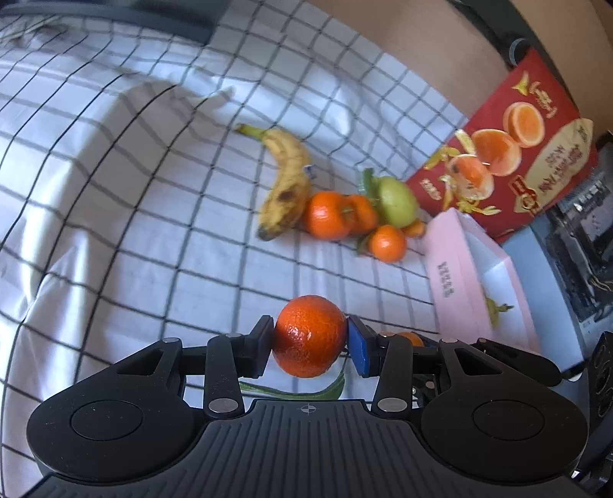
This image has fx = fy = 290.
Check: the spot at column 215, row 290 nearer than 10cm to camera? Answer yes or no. No
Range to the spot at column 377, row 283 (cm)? 29.1cm, roughly.
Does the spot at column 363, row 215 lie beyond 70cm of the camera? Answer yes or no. No
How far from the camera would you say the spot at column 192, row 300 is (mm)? Close to 182mm.
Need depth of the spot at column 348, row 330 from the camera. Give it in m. 0.138m.
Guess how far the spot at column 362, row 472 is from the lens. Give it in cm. 4.1cm, roughly.
